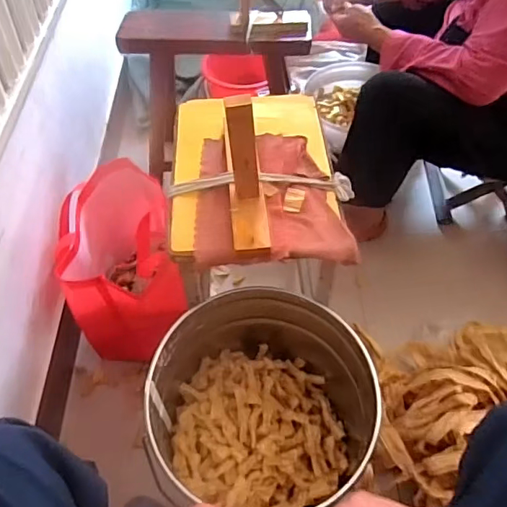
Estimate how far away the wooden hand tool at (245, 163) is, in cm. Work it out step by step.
Edge pixels: (240, 96), (251, 250)
Actual size across the view ≈ 18.3 cm
Size in the image = √((251 - 240)² + (250 - 96)²) = 154 px
Focal length ≈ 490 px
Depth = focal length × actual size / size in the image = 490 × 18.3 / 154 = 58.2 cm
